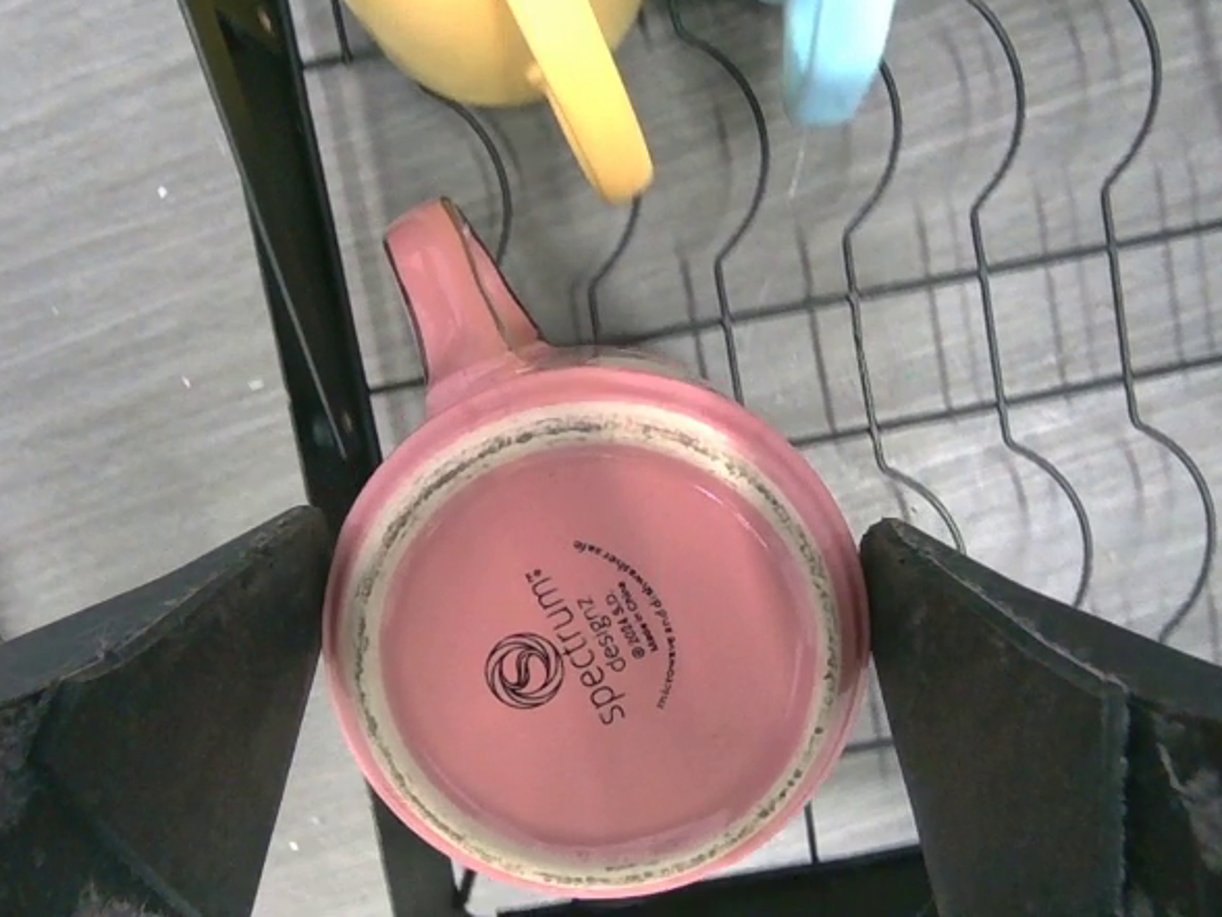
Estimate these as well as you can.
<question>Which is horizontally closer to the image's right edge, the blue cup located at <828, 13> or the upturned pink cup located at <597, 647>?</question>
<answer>the blue cup</answer>
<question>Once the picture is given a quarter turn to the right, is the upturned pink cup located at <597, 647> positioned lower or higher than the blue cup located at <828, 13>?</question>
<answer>higher</answer>
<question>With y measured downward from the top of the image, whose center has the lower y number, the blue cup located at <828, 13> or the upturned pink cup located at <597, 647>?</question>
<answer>the blue cup</answer>
